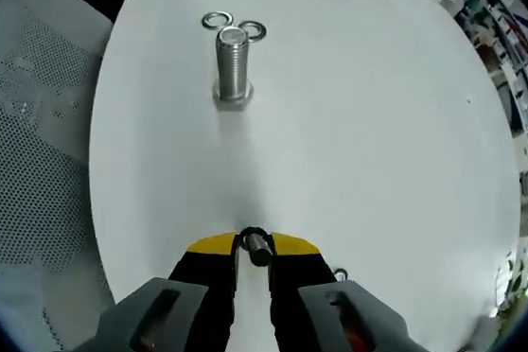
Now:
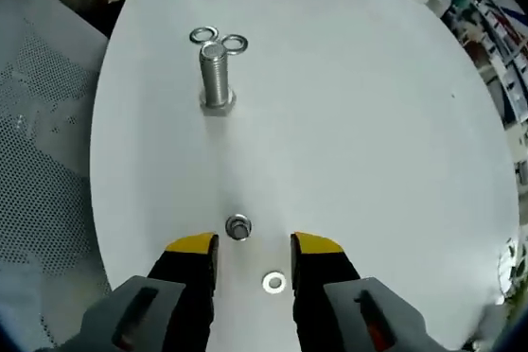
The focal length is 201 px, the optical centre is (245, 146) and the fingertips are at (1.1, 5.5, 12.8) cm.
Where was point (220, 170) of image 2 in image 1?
[234, 170]
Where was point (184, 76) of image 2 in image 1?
[196, 64]
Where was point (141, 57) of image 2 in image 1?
[150, 41]
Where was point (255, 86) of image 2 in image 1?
[274, 78]
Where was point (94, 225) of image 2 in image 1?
[91, 218]
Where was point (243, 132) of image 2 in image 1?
[261, 128]
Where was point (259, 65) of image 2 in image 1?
[278, 56]
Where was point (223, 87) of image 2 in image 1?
[241, 78]
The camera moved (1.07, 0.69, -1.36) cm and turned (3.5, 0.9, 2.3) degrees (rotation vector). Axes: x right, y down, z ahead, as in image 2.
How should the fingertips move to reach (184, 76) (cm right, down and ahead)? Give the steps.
In image 1: (196, 64)
Lens distortion: small
With the camera's turn undone = (196, 64) rotated by (-3.5, -0.9, -2.3) degrees = (191, 80)
Disparity in x = 191 - 184 = 7 px, too small to triangulate
Depth by eye ~ 20.0 cm
Right of the camera ~ -6.5 cm
Down from the camera ~ -7.6 cm
From the fingertips = (right, down, depth) - fingertips = (-6.5, -7.6, 20.0) - (1.1, 5.5, 12.8) = (-7.6, -13.1, 7.2) cm
Would closing now pinch that exact spot? no
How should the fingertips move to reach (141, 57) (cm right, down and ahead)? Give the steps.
In image 1: (150, 41)
Lens distortion: too large to triangulate
Depth by eye ~ 21.0 cm
Right of the camera ~ -13.1 cm
Down from the camera ~ -11.3 cm
From the fingertips = (right, down, depth) - fingertips = (-13.1, -11.3, 21.0) - (1.1, 5.5, 12.8) = (-14.2, -16.8, 8.2) cm
Would closing now pinch that exact spot? no
